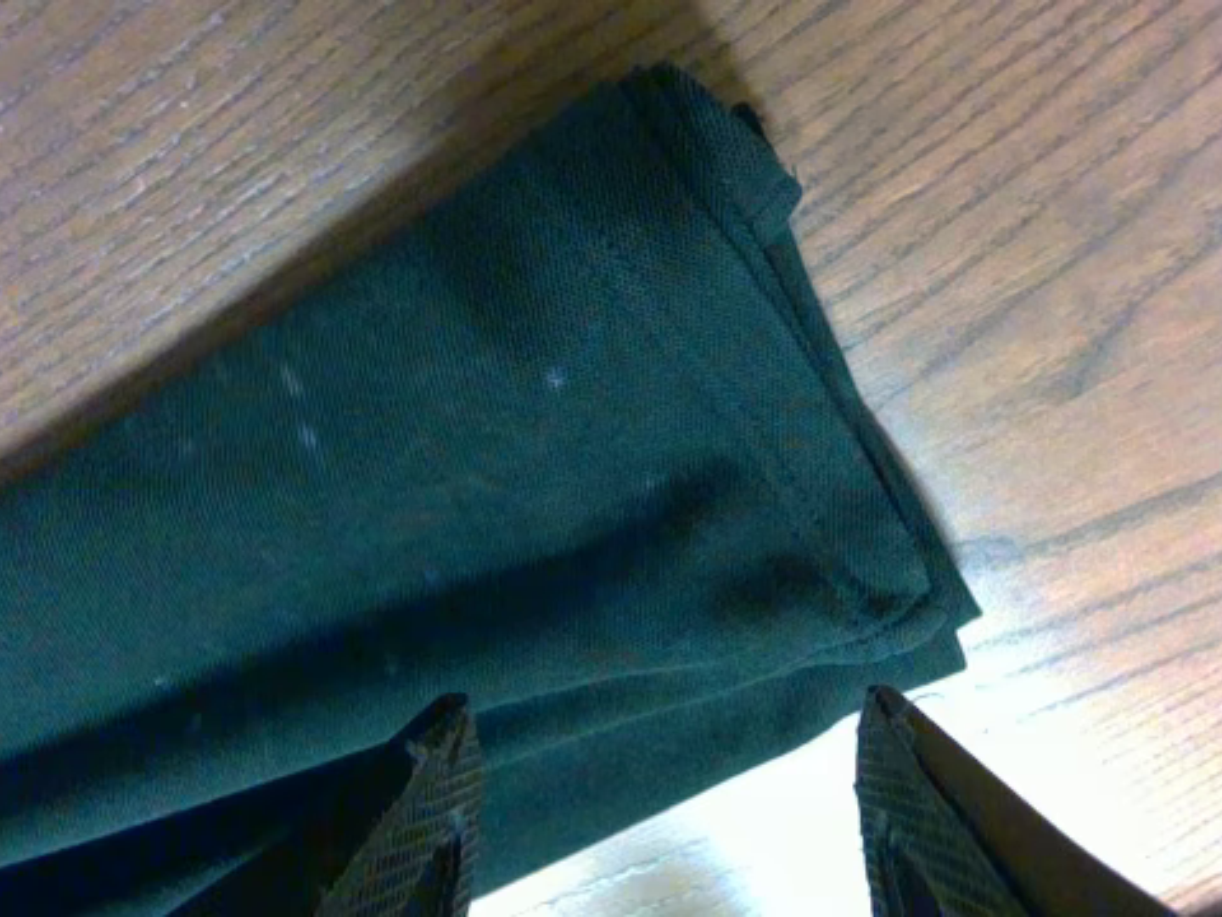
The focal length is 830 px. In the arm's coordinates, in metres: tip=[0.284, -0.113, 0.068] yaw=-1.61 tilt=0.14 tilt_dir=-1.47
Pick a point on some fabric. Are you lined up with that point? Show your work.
Fabric: at (520, 485)
Where the gripper would land: (610, 474)
Error right in the image: about -0.018 m
Error up in the image: about -0.002 m
Image right, in the arm's axes = (cos(yaw), sin(yaw)) = (cos(-1.61), sin(-1.61)) = (-0.039, -0.999)
Image up, in the arm's axes = (-sin(yaw), cos(yaw)) = (0.999, -0.039)
Move = error right * image right + error up * image up = -0.018 * (-0.039, -0.999) + (-0.002) * (0.999, -0.039) = (-0.001, 0.018) m
New position = tip + move = (0.284, -0.113) + (-0.001, 0.018) = (0.283, -0.095) m
Distance to move = sqrt((-0.001)^2 + 0.018^2) = 0.018 m
Lined up (within 0.02 m)? 0.018 < 0.02, so yes
